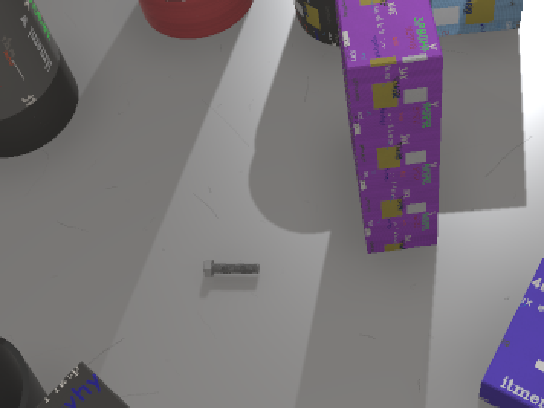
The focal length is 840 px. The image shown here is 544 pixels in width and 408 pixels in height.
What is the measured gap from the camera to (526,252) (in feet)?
1.606

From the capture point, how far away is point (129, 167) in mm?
562

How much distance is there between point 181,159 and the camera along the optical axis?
55.9 centimetres

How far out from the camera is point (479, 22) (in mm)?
567

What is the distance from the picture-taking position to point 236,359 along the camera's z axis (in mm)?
484

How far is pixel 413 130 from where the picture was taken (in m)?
0.398
